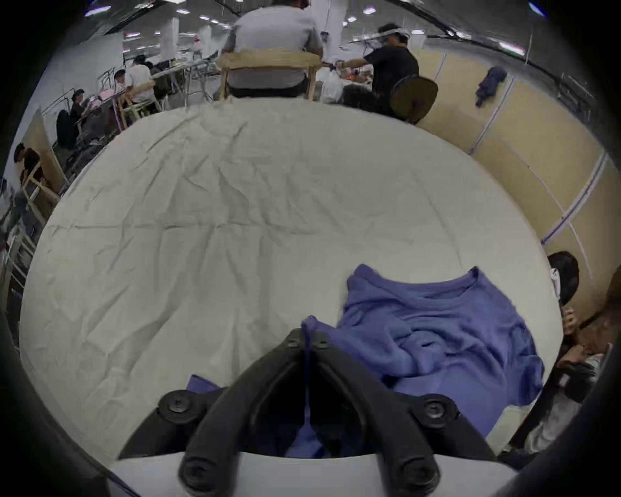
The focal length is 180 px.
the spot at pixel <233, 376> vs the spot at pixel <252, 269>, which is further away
the spot at pixel <252, 269>
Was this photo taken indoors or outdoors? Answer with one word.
Indoors
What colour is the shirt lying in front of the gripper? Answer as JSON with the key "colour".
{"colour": "blue"}
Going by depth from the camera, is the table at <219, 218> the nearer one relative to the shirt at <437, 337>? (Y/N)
N
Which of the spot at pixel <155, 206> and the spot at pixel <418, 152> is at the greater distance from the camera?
the spot at pixel <418, 152>
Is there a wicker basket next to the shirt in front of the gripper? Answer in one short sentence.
No, there is no wicker basket next to the shirt.
